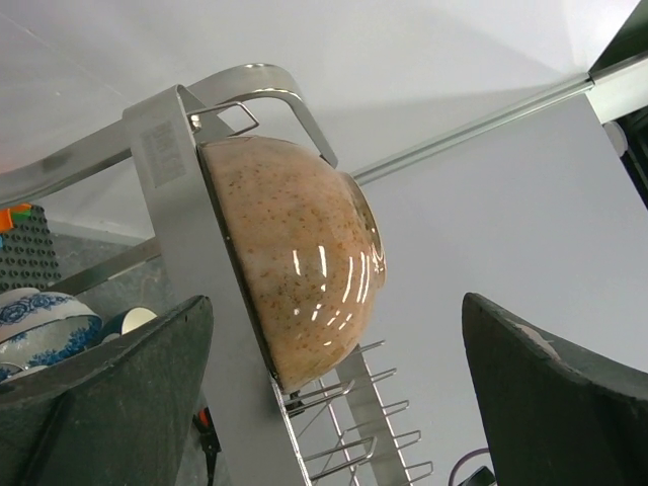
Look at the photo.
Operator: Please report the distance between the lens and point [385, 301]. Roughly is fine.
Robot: About 0.92 meters
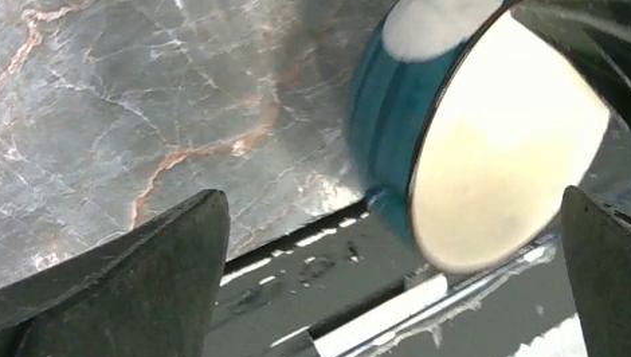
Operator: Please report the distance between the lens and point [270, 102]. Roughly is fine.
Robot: About 0.24 meters
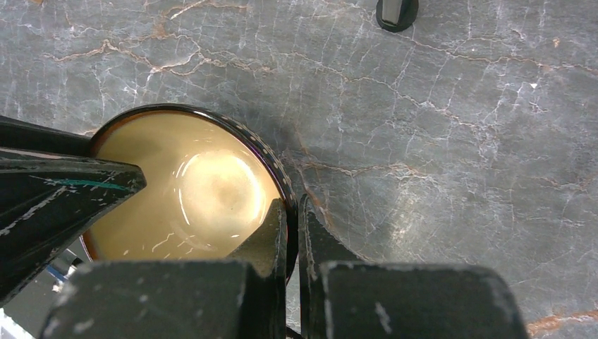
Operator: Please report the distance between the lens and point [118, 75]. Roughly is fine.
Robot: About 0.22 meters
